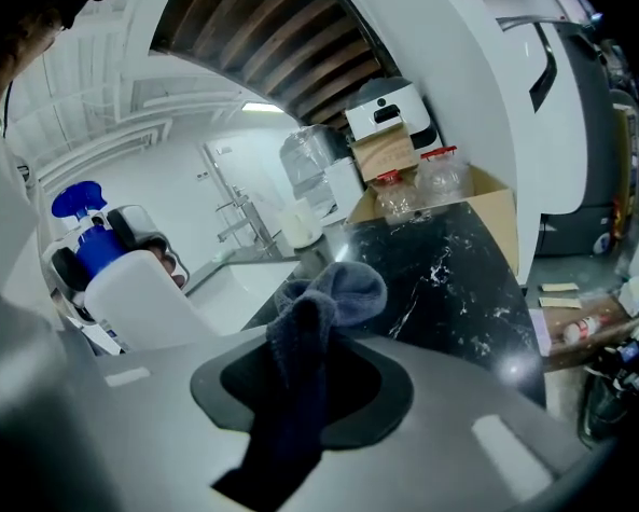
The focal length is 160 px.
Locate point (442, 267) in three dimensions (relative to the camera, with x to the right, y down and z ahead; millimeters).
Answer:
(127, 14, 148)

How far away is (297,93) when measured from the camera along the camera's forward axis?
1.323 m

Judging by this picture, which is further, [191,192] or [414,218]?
[191,192]

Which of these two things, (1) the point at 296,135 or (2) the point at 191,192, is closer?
(1) the point at 296,135

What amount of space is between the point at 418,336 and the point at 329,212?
1.014 meters

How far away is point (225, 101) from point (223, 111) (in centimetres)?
22.9

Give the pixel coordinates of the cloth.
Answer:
(333, 291)

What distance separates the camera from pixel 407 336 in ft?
0.370

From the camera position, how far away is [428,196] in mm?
672

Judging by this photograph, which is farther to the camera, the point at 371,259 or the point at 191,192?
the point at 191,192

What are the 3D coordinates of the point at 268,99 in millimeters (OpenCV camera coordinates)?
(-546, -1752, 1308)

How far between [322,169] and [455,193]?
1008 millimetres

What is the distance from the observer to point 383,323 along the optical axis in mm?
133

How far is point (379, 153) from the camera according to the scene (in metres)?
0.740

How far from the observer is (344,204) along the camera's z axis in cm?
95.5

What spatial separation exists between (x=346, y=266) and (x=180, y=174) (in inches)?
106.64

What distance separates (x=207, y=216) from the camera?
1.972 metres

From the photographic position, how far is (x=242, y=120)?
91.53 inches
